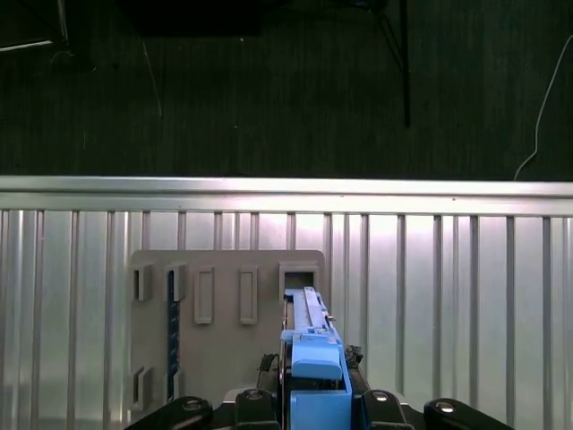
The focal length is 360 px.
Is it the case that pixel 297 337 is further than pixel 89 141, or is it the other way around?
pixel 89 141

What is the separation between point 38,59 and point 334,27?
1.009 meters

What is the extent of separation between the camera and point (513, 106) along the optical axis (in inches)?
45.37

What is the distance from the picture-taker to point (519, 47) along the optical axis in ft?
3.801

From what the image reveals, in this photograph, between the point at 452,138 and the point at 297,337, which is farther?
the point at 452,138

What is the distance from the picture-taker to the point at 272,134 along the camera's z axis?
1.165 metres

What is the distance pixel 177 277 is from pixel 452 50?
3.949ft

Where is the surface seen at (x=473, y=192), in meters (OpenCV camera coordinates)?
(0.200, -0.028, 0.376)

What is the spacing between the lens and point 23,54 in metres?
1.193

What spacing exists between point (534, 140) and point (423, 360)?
1.104 metres

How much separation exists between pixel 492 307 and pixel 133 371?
0.388 m

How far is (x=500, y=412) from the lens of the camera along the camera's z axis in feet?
1.234

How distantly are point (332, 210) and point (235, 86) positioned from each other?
0.929 metres

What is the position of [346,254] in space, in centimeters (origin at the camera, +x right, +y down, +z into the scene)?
(6.4, 3.9, 38.1)

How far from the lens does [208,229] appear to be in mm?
381

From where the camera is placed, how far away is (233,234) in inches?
15.00

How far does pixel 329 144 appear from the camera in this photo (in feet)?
3.796

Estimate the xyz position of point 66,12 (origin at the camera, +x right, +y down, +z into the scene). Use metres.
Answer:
(-0.709, -0.665, 1.133)

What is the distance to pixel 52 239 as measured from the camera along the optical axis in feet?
1.254

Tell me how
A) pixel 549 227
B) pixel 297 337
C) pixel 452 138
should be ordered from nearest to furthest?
pixel 297 337 < pixel 549 227 < pixel 452 138

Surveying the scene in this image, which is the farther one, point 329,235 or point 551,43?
point 551,43

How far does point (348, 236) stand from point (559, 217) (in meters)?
0.228

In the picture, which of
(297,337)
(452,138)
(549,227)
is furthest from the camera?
(452,138)
